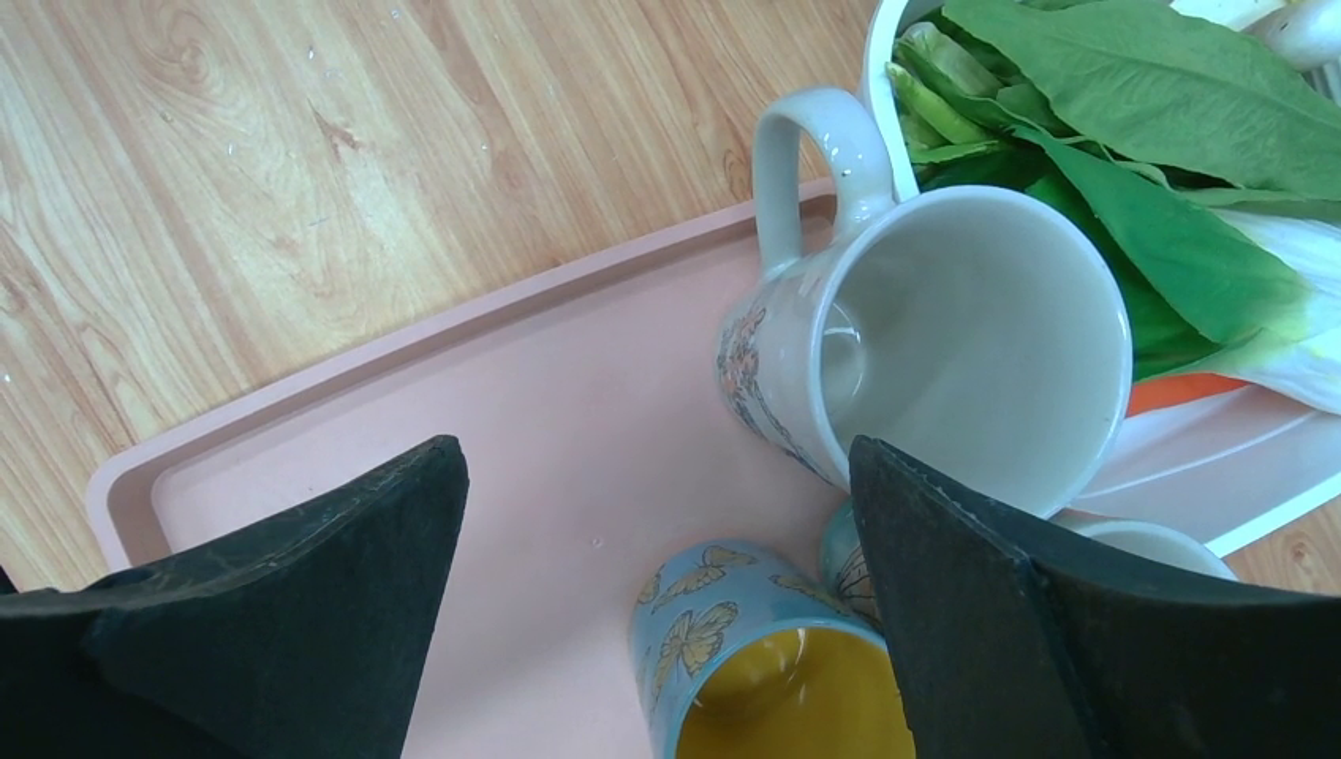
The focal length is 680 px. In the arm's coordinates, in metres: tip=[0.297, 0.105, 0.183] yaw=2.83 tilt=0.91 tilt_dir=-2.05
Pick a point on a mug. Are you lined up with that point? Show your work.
Mug: pixel (933, 339)
Going straight down, the gripper lands at: (582, 421)
Offset right in the image ≈ 0.128 m
Offset up in the image ≈ 0.032 m
Image right, in the arm's axes = (cos(yaw), sin(yaw)) = (cos(2.83), sin(2.83)) = (-0.952, 0.307)
Image up, in the arm's axes = (-sin(yaw), cos(yaw)) = (-0.307, -0.952)
Move = offset right × image right + offset up × image up = 0.128 × (-0.952, 0.307) + 0.032 × (-0.307, -0.952) = (-0.132, 0.009) m
Goal = tip + move = (0.297, 0.105) + (-0.132, 0.009) = (0.165, 0.114) m
Distance to move = √((-0.132)² + 0.009²) = 0.132 m
Lined up (within 0.02 m)? 0.132 ≥ 0.02, so no
